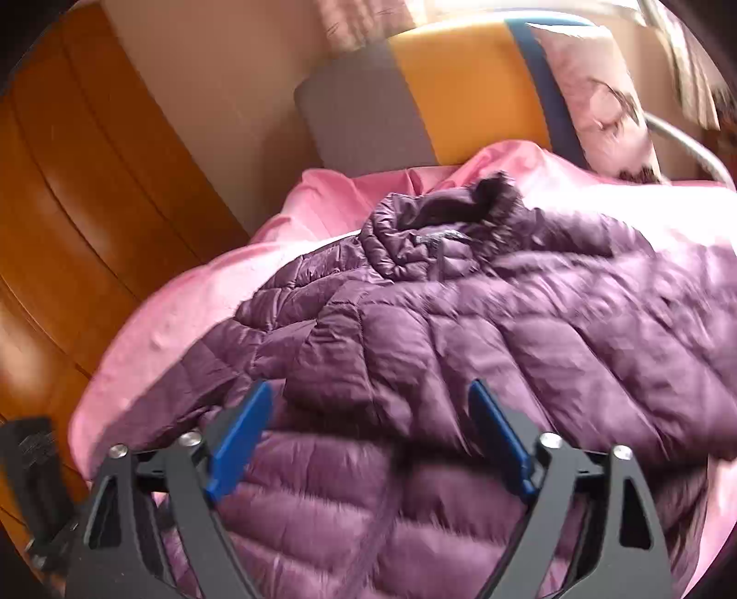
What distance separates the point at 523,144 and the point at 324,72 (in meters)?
0.651

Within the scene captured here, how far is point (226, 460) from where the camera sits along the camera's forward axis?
6.6cm

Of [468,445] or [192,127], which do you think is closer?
[468,445]

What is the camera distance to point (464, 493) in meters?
0.103

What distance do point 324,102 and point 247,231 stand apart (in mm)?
998

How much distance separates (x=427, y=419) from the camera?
12.4cm

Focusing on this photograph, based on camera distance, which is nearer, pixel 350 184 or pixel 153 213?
pixel 350 184

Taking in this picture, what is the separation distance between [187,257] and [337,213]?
873mm

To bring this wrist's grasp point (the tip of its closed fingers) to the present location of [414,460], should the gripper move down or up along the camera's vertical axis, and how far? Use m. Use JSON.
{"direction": "down", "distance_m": 0.039}

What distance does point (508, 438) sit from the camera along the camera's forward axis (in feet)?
0.236

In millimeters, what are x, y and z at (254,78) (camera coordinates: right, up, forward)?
(-489, 985, 838)

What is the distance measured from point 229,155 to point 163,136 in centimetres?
41.5

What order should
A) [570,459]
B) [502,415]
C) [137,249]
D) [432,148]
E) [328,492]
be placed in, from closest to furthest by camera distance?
[570,459]
[502,415]
[328,492]
[432,148]
[137,249]

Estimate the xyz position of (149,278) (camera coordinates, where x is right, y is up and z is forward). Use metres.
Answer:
(-0.955, 0.129, 0.956)

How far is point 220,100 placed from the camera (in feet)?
3.000

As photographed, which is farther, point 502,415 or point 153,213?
point 153,213

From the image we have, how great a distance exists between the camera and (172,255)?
1.078 metres

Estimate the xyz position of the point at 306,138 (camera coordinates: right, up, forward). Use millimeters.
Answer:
(-266, 729, 1038)

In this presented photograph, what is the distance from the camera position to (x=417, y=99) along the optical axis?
0.654m

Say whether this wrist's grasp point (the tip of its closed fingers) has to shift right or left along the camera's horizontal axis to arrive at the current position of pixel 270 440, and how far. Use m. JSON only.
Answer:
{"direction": "left", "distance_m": 0.064}

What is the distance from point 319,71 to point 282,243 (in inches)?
28.17

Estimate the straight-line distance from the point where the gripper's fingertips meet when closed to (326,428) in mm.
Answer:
49

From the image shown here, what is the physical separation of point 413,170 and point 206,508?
0.845 m

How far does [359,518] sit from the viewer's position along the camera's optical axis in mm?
113

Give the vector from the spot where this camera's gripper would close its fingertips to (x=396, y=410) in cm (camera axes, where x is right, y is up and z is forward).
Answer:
(1.2, -1.3, 0.3)

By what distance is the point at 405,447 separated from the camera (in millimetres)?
132

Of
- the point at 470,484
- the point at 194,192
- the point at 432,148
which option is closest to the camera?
the point at 470,484
